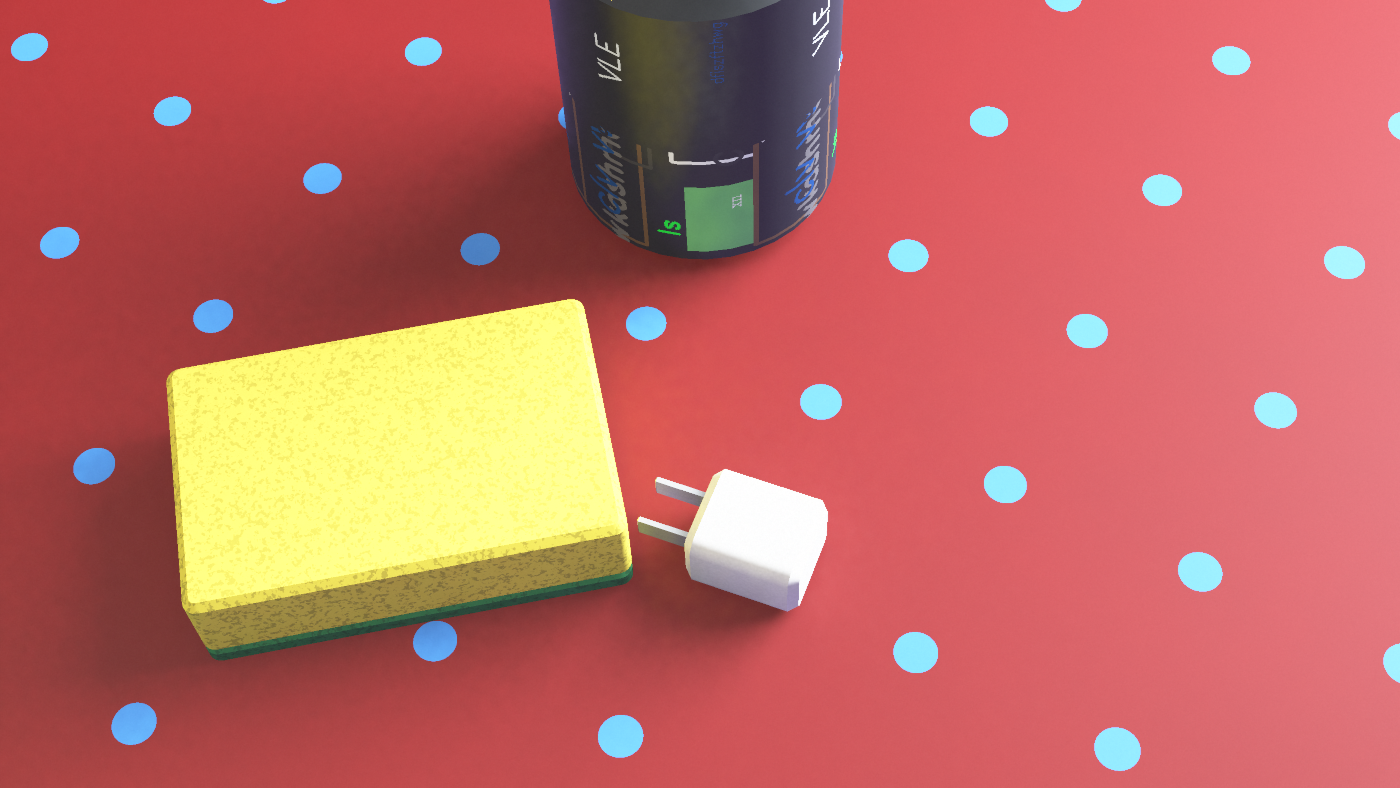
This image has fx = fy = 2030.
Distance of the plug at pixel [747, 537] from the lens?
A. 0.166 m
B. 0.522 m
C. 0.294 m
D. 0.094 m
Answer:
B
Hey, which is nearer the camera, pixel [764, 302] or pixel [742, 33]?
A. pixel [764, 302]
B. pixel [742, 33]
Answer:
B
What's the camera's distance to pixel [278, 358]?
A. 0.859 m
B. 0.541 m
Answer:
B
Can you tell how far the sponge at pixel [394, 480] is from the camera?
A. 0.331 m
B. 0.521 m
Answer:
B
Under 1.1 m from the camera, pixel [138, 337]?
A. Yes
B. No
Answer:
A
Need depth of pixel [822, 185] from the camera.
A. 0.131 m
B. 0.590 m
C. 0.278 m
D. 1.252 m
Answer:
B
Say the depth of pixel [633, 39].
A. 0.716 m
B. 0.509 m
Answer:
B
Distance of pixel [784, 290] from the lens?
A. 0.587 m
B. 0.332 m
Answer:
A
